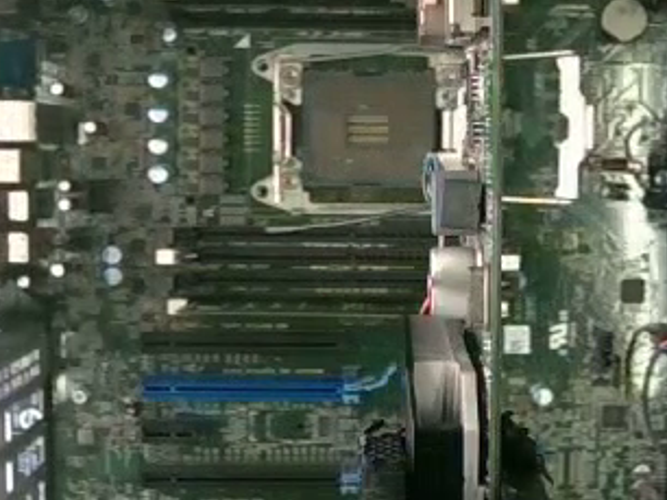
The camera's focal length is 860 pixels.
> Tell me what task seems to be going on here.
Someone seems to be assembling, repairing or taking apart a computer.
> Give me the range from the camera to the CPU socket at x=354, y=125.
roughly 0.381 meters
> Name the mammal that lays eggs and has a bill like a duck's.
The platypus
> Compute the depth of the motherboard at x=260, y=147 in camera coordinates.
roughly 0.386 meters
> Need depth of point x=378, y=463 from the camera.
roughly 0.139 meters
> Say how far the motherboard at x=260, y=147 is from the CPU socket at x=354, y=125.
roughly 0.043 meters
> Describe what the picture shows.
It's a close view of green circuit boards with a square socket, long dark slots, a bright blue slot and many small components.
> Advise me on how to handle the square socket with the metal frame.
Avoid touching the contacts inside it, as they can be easily damaged.
